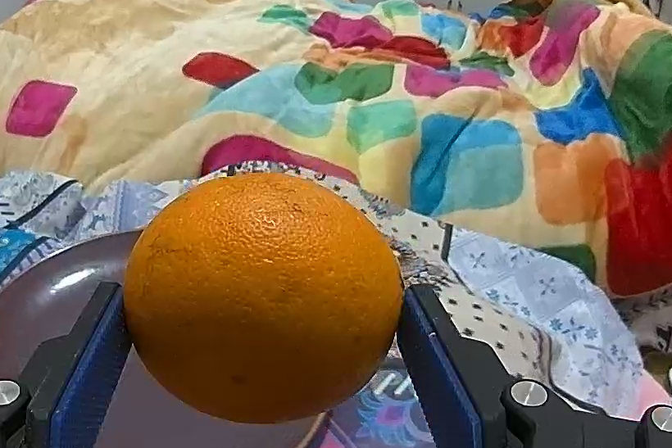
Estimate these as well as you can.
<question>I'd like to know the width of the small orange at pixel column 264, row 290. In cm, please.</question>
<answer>5.5 cm.</answer>
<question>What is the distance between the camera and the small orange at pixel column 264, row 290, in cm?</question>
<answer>8.8 cm.</answer>
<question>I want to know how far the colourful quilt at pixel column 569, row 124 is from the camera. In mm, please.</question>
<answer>534 mm.</answer>
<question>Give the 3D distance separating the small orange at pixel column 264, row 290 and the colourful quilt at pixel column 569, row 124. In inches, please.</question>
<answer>23.1 in.</answer>
